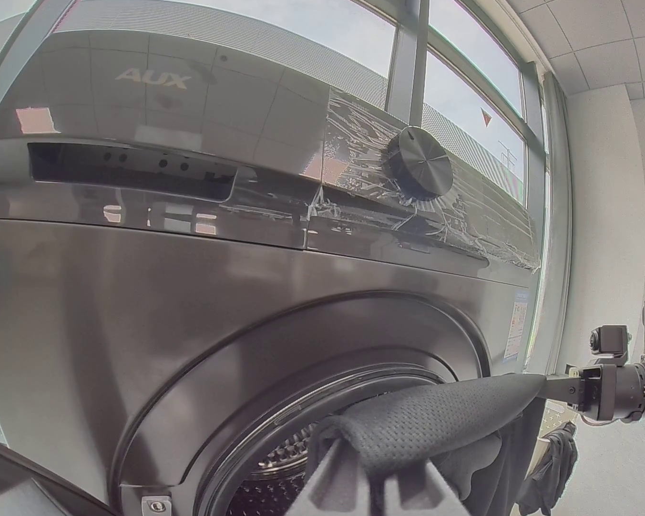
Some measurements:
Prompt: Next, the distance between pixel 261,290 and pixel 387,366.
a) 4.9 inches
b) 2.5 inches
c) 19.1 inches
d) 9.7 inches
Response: a)

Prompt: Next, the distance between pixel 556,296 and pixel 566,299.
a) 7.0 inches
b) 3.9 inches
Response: a)

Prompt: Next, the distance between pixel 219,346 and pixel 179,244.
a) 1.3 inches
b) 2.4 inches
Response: b)

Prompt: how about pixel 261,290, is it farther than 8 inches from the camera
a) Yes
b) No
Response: b)

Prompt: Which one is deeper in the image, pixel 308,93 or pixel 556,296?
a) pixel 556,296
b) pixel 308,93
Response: a)

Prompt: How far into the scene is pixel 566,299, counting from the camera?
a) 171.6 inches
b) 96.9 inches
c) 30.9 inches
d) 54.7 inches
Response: d)

